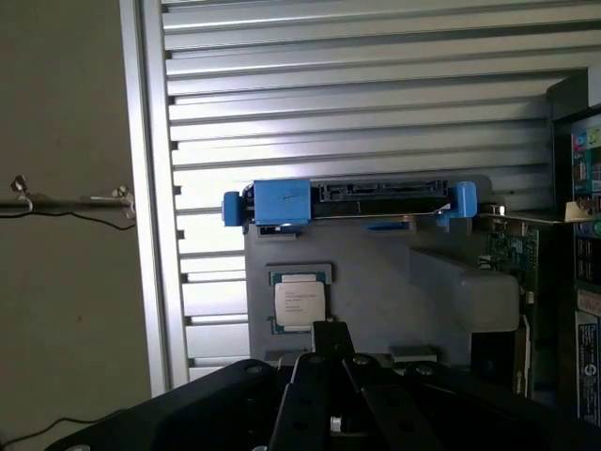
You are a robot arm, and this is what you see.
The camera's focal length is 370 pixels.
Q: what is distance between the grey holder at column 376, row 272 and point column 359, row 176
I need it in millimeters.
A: 86mm
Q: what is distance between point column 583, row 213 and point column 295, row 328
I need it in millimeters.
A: 218mm
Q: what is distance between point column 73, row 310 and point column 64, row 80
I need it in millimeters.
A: 745mm
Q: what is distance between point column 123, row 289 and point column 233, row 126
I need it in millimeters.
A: 1046mm
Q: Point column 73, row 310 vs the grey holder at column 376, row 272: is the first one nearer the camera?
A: No
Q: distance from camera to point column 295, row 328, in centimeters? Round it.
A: 32cm
